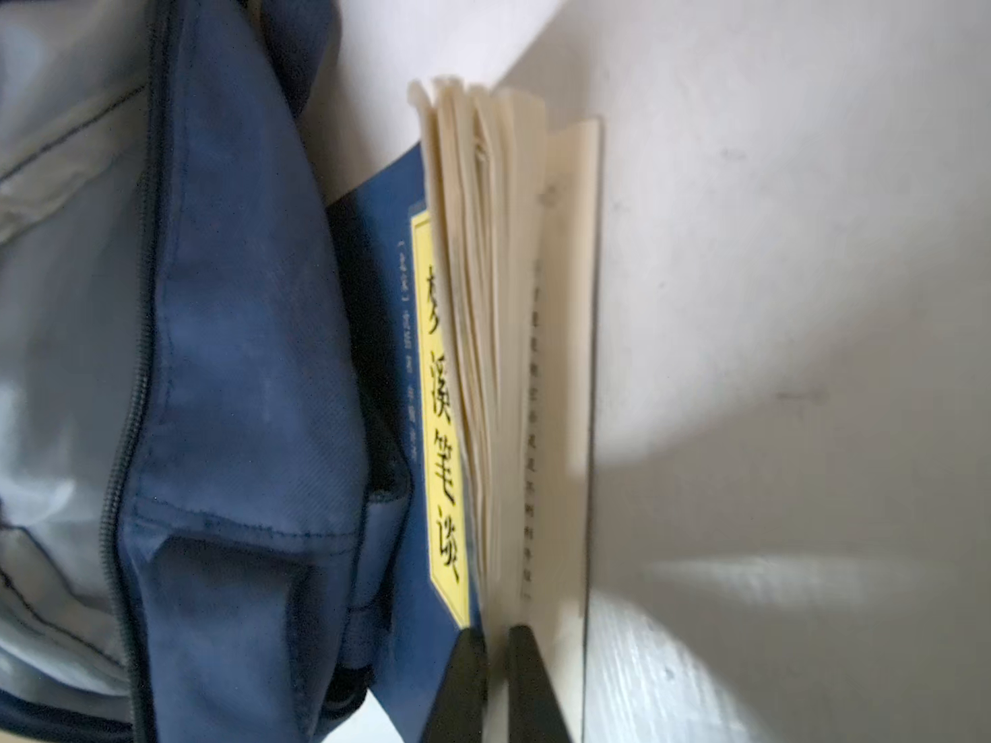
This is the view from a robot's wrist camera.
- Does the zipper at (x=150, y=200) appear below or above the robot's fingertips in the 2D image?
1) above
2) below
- 1)
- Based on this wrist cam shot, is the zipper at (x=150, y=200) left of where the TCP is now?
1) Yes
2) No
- 1)
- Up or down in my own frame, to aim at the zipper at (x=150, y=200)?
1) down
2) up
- 2)
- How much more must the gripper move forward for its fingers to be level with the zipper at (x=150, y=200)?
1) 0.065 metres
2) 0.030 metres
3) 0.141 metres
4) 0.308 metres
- 1)
